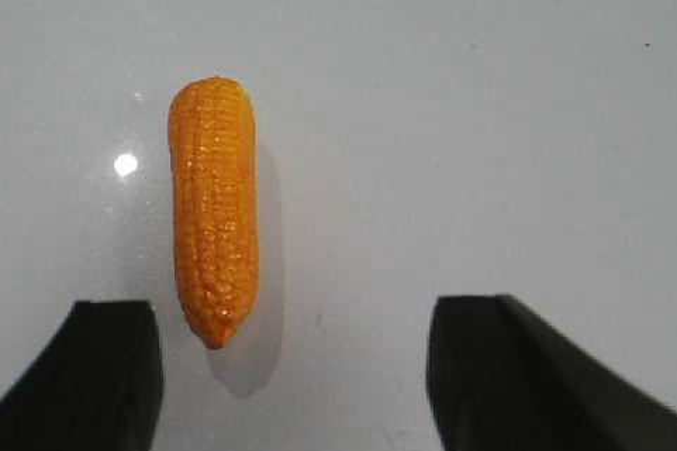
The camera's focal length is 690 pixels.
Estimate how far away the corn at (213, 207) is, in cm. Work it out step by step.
Physical span ≈ 13.2 cm
Opposite edges: (211, 78), (217, 347)
Span in the image = √((217 − 211)² + (347 − 78)²) = 269 px
Distance from the camera = focal length × physical span / span in the image = 690 × 13.2 / 269 = 33.9 cm
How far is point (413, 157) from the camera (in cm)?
37.3
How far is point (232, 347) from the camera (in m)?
0.326
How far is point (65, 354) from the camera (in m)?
0.097
